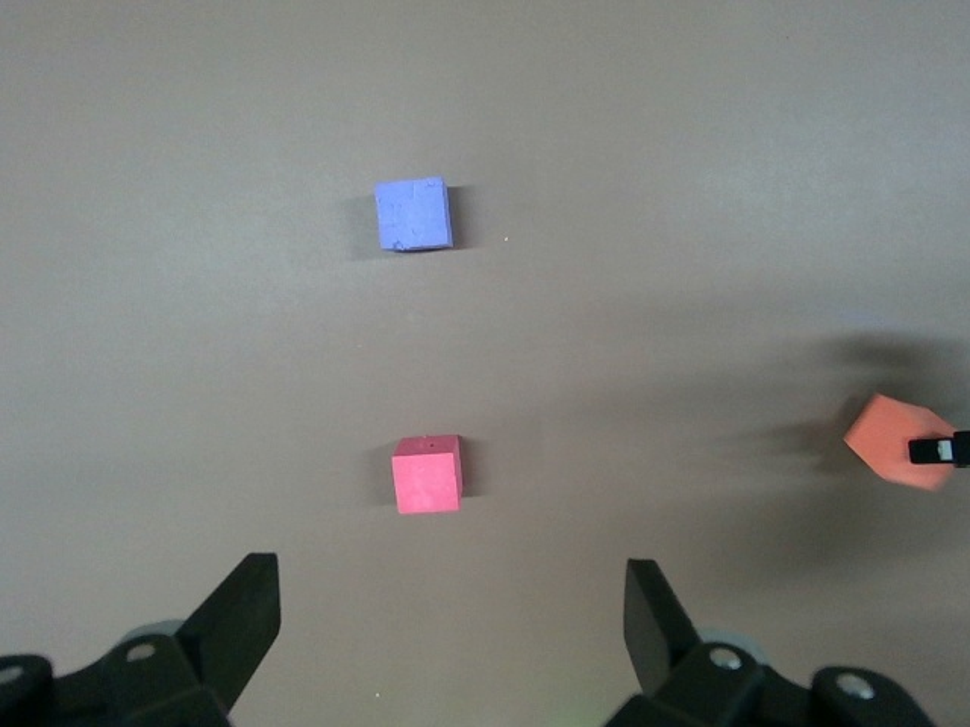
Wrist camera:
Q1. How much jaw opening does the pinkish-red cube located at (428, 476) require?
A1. 0.066 m

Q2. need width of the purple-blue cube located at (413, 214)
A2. 0.066 m

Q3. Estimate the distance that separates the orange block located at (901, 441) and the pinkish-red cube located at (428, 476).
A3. 0.448 m

